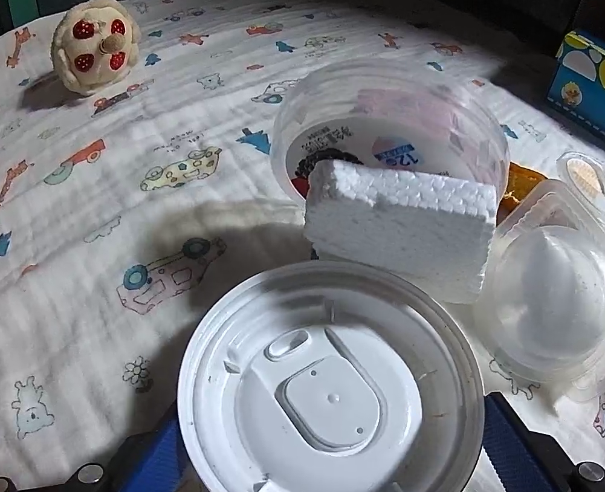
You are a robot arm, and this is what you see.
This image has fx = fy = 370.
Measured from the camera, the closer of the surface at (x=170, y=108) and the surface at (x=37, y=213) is the surface at (x=37, y=213).
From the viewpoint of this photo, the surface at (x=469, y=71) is thirty-two centimetres away.
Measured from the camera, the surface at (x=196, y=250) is seventeen centimetres away.
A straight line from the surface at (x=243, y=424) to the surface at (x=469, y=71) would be thirty-seven centimetres long.
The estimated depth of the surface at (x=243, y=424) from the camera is ten centimetres.
